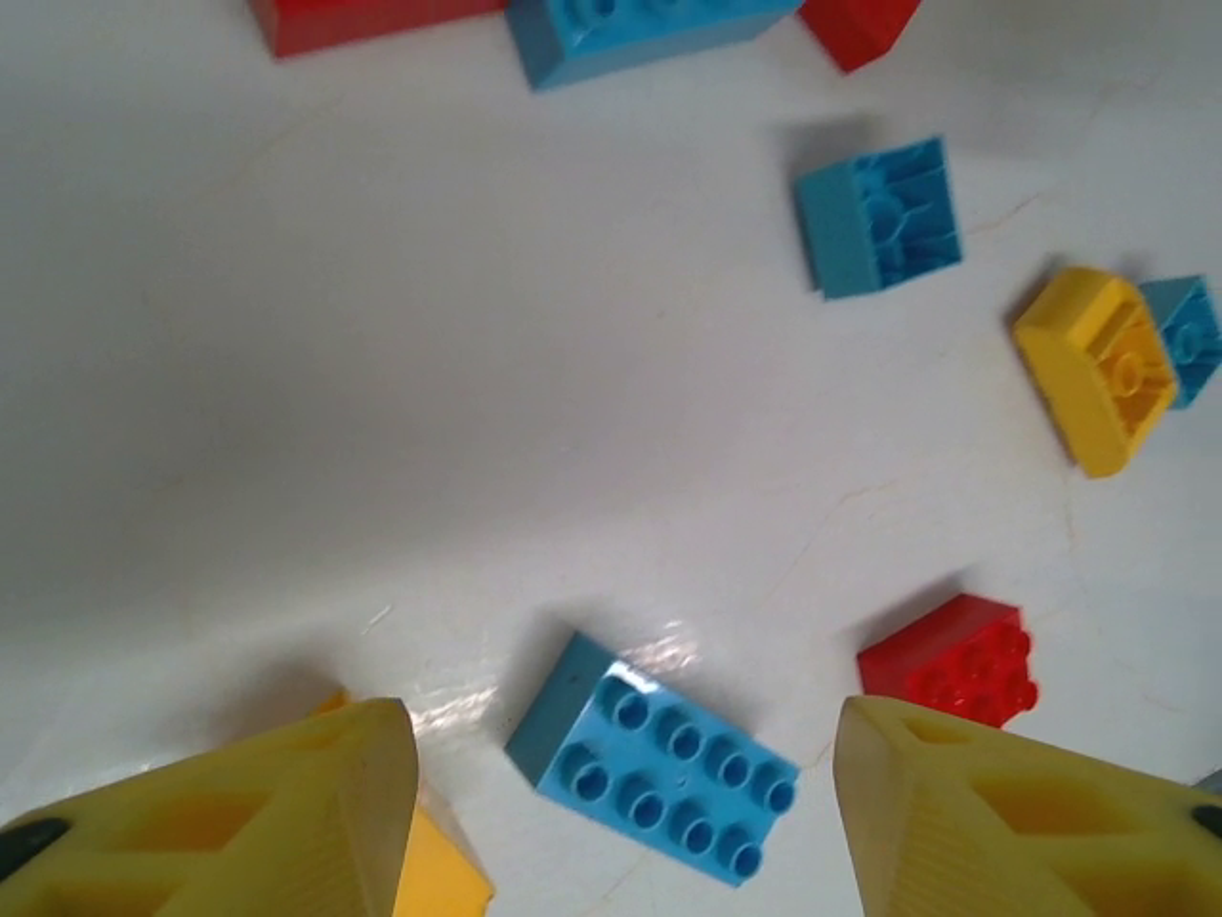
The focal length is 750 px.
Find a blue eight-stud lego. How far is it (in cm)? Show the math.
Pixel: (659, 763)
Edges: (616, 831), (694, 704)
Apparent span = √((694 - 616)² + (831 - 704)²) = 149 px
Actual span ≈ 3.1 cm
Depth = focal length · actual span / apparent span = 750 · 3.1 / 149 = 15.6 cm
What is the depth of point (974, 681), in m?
0.21
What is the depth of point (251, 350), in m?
0.14
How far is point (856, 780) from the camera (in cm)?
8.7
